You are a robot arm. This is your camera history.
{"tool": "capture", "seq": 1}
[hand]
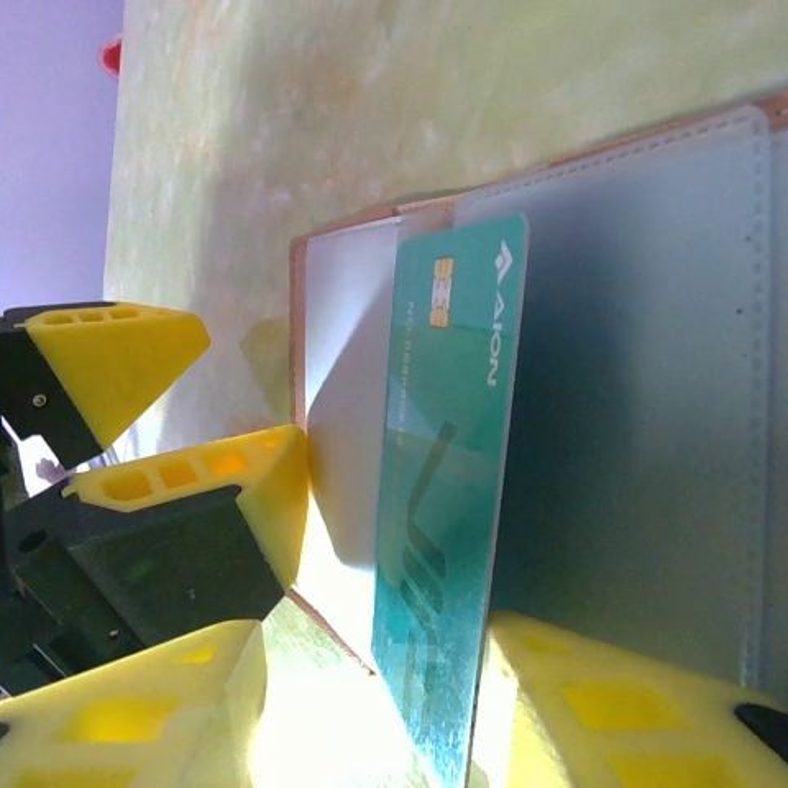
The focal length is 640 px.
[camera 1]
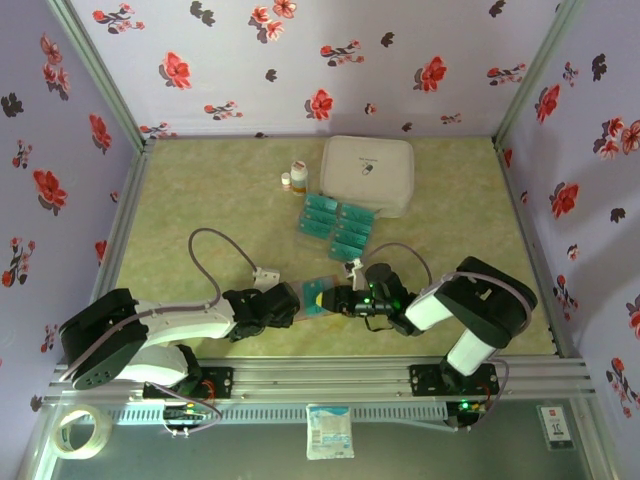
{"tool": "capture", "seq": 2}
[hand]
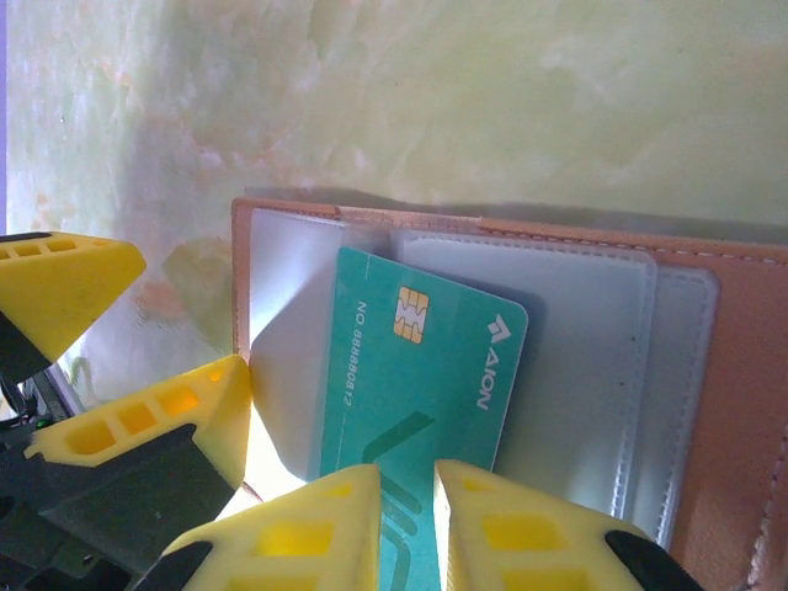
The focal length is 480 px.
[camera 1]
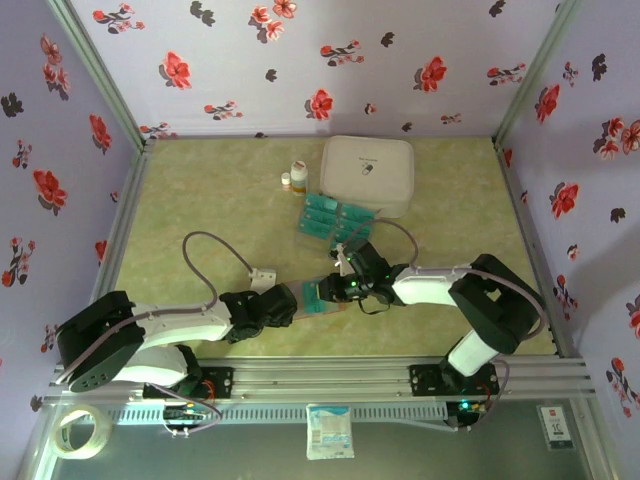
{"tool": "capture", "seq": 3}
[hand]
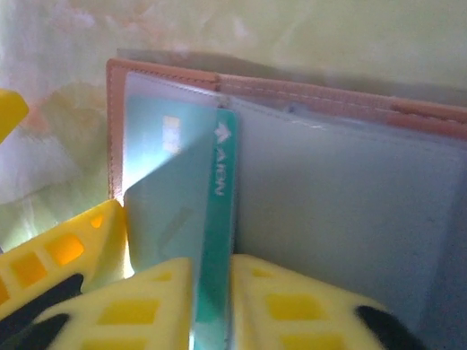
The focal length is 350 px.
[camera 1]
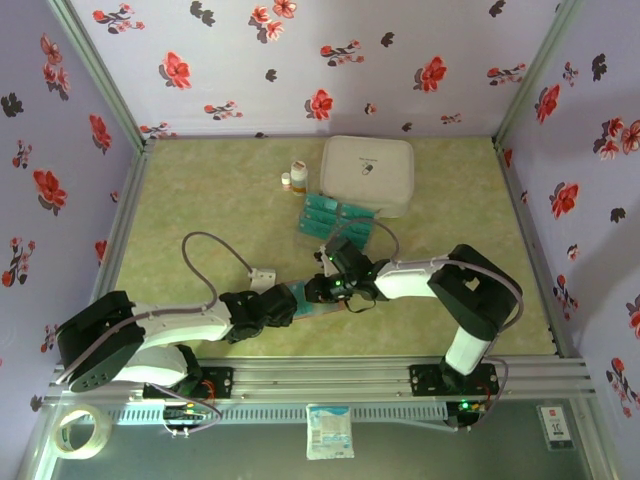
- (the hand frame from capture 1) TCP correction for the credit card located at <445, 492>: 0.5 inches to the right, then 0.6 inches up.
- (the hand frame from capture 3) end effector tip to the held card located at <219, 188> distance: 0.9 inches.
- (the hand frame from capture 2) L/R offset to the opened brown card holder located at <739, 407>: 2.1 inches to the right.
